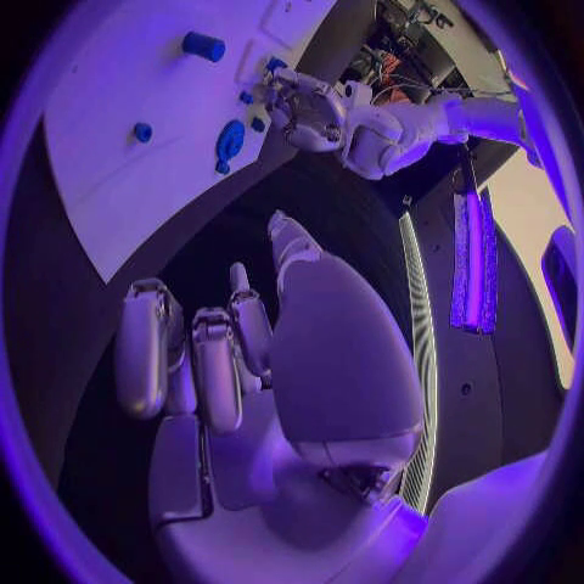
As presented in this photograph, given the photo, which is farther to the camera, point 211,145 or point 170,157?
point 211,145

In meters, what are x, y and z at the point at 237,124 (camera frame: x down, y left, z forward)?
(-0.214, 0.080, 0.203)

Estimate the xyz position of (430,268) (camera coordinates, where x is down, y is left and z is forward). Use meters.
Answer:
(-0.216, -1.629, 1.448)

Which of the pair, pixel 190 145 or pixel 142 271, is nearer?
pixel 190 145

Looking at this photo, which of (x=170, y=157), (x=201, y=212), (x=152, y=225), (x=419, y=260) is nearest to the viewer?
(x=170, y=157)

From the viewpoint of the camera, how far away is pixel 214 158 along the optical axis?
0.228 metres

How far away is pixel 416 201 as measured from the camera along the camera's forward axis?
2.071 m

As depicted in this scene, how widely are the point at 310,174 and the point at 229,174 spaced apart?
129.6cm

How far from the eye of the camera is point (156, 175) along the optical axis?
138 millimetres

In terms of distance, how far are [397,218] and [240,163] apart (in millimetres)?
2936

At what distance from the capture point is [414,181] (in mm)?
1930

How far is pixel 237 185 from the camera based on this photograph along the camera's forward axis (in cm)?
39.2

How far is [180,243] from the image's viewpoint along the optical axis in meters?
0.297

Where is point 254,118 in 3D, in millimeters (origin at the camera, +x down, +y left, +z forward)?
(-263, 62, 241)

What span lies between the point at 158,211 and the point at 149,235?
0.109 ft

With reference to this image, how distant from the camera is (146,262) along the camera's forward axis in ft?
0.694

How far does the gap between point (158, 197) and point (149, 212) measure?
0.020 meters

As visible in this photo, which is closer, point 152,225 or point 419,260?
point 152,225

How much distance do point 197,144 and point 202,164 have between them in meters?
0.041

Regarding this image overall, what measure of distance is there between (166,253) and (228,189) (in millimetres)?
194

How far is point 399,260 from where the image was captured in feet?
5.580

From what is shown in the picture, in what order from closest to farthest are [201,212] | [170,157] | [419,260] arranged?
1. [170,157]
2. [201,212]
3. [419,260]

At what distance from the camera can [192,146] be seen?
0.165 meters
